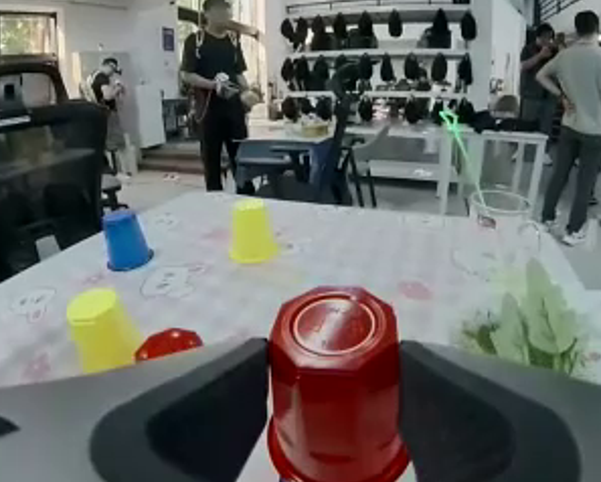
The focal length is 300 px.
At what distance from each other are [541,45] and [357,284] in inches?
149.69

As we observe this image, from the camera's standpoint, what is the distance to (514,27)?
343.4 centimetres

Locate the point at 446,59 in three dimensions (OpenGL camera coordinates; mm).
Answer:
(1339, 1655, -2320)

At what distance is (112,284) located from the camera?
1.319 ft

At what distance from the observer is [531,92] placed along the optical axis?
101.55 inches

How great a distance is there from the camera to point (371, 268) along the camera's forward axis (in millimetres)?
413

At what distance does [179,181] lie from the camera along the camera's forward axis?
12.854 ft

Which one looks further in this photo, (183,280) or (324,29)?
(324,29)

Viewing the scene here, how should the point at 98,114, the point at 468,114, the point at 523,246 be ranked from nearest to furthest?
1. the point at 523,246
2. the point at 98,114
3. the point at 468,114

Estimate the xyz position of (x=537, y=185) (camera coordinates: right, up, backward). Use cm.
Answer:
(187.3, 39.1, -199.0)

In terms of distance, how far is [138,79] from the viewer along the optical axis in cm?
456.0

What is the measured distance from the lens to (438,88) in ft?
8.29

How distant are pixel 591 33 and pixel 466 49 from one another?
1.25 m

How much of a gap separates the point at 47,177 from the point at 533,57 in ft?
13.15

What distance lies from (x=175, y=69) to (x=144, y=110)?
4.318 feet

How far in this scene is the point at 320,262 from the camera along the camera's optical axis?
436 millimetres

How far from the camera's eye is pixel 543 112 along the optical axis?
2.55 m

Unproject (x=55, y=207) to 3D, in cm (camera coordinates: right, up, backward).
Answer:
(-78.7, 8.1, -85.5)

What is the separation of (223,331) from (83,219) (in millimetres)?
913

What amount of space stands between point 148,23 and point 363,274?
6.18 metres

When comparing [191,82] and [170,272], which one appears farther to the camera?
[191,82]

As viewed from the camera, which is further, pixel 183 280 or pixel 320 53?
pixel 320 53

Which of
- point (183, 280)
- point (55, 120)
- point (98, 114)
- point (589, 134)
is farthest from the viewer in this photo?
point (589, 134)
